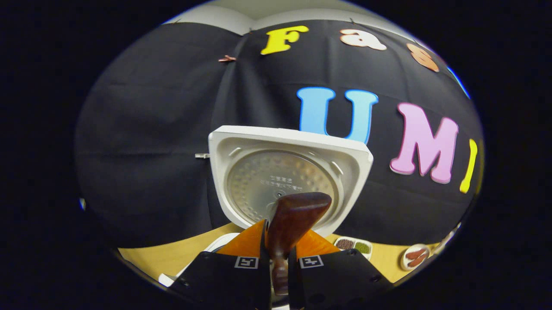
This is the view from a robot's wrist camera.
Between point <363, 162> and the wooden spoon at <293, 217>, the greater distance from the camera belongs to point <363, 162>.
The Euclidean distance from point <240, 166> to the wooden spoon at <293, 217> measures 158 millimeters.
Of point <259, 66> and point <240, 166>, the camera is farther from point <259, 66>.
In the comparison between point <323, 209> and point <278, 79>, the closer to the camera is point <323, 209>.
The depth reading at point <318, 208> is 66 millimeters.
